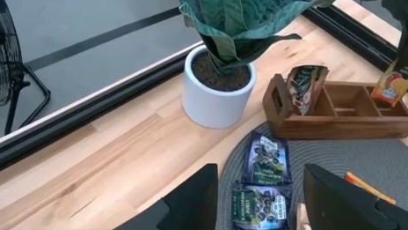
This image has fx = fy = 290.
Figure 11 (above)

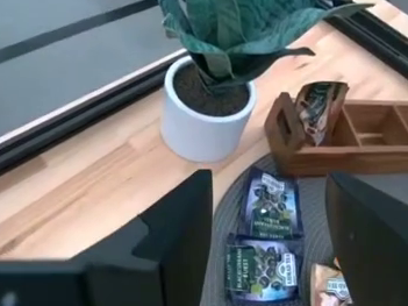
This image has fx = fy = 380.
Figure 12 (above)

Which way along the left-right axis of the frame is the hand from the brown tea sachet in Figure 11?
Left.

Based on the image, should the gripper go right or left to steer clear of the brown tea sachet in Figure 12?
Left.

